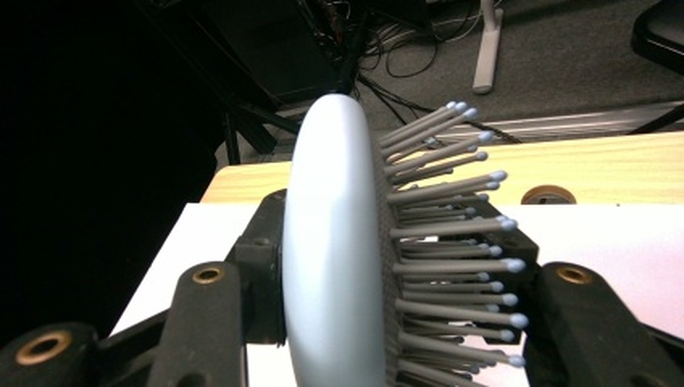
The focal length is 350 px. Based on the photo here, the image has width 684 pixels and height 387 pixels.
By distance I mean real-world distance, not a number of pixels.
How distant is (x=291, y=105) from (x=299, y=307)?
183.5 cm

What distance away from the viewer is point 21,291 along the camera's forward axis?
0.929 metres

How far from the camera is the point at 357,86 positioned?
5.702 feet

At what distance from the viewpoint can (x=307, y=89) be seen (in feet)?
5.609

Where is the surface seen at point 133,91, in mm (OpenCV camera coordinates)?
(-726, -355, 1215)

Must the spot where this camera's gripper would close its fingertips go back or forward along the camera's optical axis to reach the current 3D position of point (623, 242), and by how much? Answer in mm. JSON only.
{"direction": "forward", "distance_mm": 175}

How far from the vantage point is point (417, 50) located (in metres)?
1.694

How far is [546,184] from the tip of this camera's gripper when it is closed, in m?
0.331

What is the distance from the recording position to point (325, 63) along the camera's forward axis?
5.148 feet

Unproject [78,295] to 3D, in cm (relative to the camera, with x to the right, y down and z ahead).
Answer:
(-79.1, 31.1, 104.6)

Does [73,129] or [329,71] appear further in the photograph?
[329,71]

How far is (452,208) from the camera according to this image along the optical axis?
8.7 centimetres

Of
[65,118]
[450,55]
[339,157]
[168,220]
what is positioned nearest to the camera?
[339,157]

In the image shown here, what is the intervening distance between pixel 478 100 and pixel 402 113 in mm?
305

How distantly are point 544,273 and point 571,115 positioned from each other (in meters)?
1.299

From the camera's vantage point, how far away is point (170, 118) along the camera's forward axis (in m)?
1.355

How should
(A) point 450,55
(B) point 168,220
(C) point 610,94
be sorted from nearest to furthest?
(C) point 610,94, (B) point 168,220, (A) point 450,55

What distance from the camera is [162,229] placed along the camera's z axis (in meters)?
1.314

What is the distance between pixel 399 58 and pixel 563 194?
1513 millimetres

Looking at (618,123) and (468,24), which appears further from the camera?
(468,24)

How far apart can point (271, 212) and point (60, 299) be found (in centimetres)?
125.2

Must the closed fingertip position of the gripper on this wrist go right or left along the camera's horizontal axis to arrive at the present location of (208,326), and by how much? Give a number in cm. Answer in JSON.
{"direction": "left", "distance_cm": 3.0}

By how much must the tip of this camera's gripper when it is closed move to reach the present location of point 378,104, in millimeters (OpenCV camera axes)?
(158, -409, 1477)

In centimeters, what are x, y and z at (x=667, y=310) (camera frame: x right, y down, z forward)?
(23.5, 8.5, 25.2)

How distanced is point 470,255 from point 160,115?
1457 mm

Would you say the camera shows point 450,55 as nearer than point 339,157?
No

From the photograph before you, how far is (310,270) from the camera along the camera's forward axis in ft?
0.205
